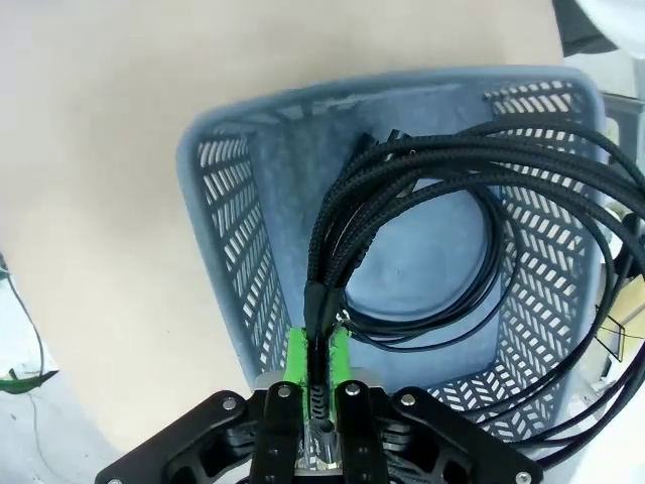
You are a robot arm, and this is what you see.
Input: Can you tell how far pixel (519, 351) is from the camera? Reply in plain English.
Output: In this image, the depth of pixel (519, 351) is roughly 29.3 centimetres.
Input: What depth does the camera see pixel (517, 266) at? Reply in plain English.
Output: Seen from the camera, pixel (517, 266) lies at a depth of 27.5 centimetres.
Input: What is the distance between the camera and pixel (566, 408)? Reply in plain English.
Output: The range from the camera to pixel (566, 408) is 23.2 centimetres.
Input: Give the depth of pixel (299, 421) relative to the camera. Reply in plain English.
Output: In camera coordinates, pixel (299, 421) has a depth of 9.2 centimetres.
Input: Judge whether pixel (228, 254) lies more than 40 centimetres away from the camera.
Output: Nope
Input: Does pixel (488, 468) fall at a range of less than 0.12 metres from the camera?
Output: Yep
